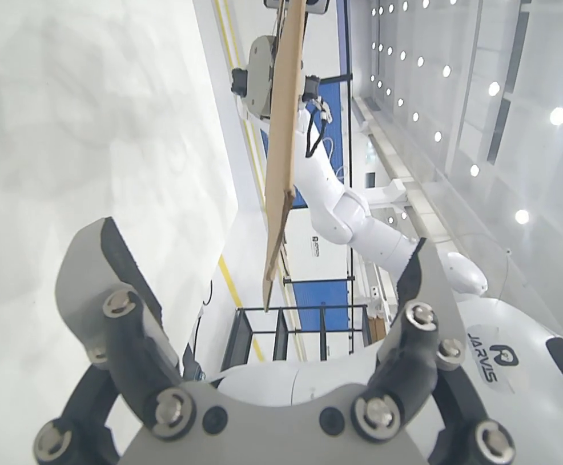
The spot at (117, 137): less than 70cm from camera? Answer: yep
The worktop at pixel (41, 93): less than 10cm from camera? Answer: nope
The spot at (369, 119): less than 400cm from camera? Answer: nope
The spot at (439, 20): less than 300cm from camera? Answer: nope
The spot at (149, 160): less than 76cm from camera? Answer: yep
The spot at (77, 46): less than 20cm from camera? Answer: nope
